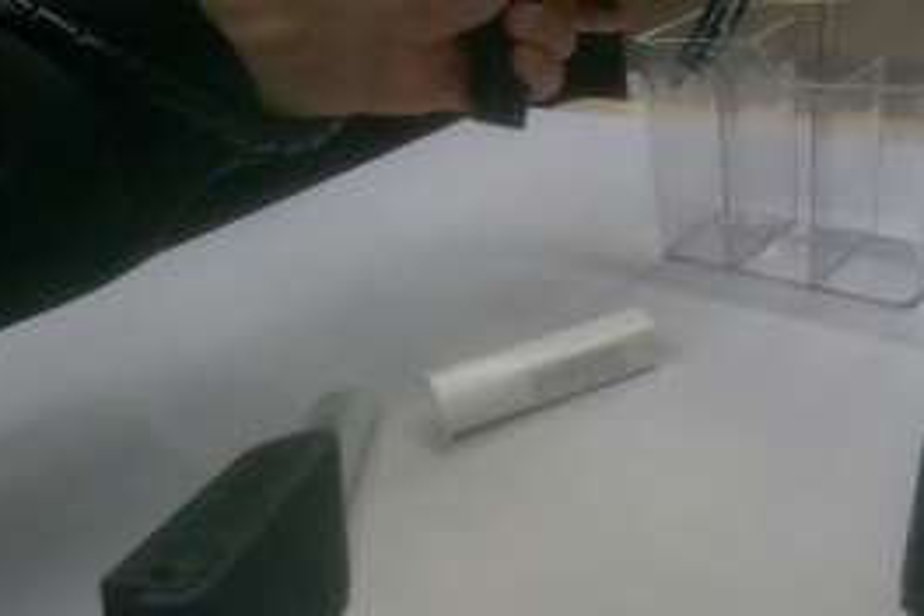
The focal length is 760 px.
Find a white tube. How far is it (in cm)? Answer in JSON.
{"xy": [523, 376], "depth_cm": 28.2}
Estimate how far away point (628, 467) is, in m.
0.257
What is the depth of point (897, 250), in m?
0.292
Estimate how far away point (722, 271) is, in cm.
35.6
